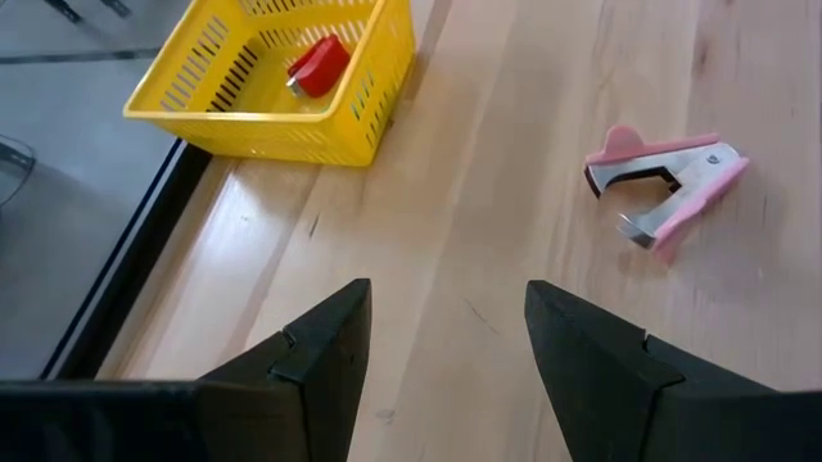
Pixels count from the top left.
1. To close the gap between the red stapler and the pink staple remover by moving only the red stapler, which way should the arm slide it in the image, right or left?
right
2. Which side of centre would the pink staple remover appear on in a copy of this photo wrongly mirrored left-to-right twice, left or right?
right
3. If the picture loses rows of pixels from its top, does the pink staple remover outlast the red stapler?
yes
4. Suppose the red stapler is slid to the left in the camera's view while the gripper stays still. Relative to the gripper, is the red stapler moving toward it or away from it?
away from it
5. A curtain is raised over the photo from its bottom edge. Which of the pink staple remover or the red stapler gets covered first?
the pink staple remover
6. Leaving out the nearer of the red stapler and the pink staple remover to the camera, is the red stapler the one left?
yes
